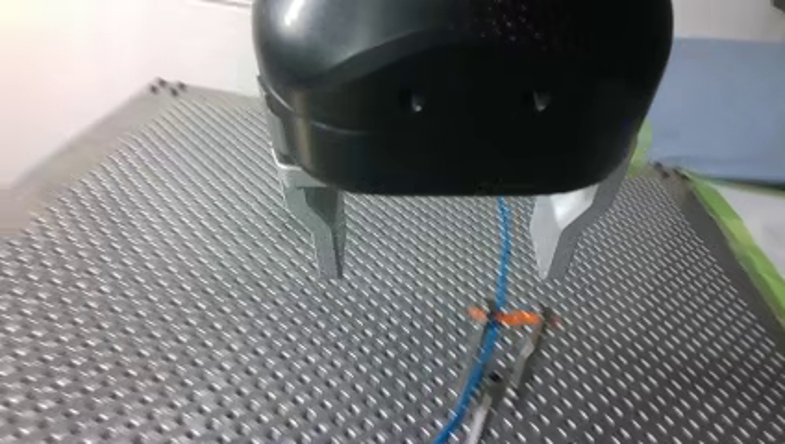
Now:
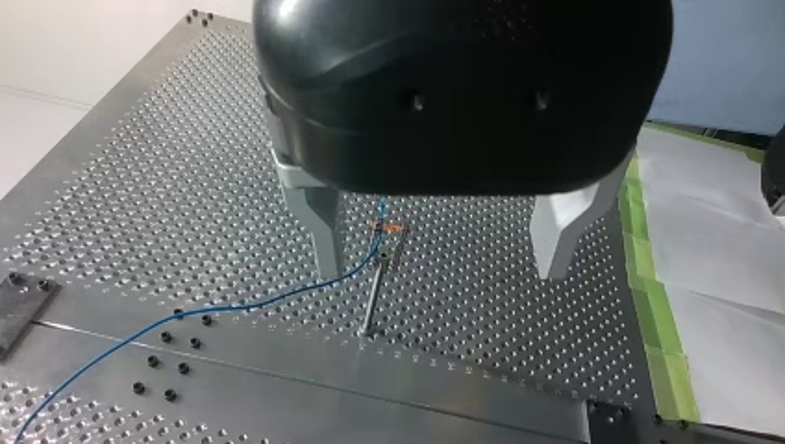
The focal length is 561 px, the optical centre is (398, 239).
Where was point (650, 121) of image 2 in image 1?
[732, 179]
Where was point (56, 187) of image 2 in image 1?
out of view
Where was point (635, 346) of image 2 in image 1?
out of view
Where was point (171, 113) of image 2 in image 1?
[119, 190]
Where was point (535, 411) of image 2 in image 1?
out of view
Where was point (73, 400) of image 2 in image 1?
out of view
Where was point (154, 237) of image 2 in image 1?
[68, 370]
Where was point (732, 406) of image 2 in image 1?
out of view
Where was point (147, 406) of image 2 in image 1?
out of view
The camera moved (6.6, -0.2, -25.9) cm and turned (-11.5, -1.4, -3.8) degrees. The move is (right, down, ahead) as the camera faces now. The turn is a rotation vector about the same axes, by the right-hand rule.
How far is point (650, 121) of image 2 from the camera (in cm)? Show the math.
In image 1: (732, 179)
Lens distortion: small
Corrected for the turn = (732, 179) rotated by (11.5, 1.4, 3.8) degrees = (772, 84)
Shift in x = 772 - 650 = 122 px
Pixels from centre = 772 - 398 = 374 px
Depth = (focal length · move right - pixels from centre · move ahead) / shift = (561 · 6.6 - 374 · (-25.9)) / 122 = (3702.6 - (-9686.6)) / 122 = 13389.2 / 122 = 109.7 cm
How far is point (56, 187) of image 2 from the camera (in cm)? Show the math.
In image 1: out of view, so can't triangulate
Depth by eye ≈ 69.2 cm
